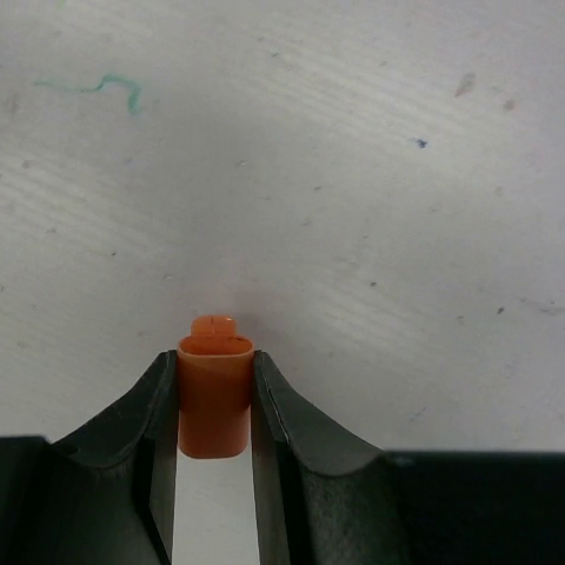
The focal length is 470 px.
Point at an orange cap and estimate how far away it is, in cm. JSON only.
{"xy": [215, 358], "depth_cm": 13.3}
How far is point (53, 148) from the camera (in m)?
0.156
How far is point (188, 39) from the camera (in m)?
0.142
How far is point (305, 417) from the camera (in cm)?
9.2
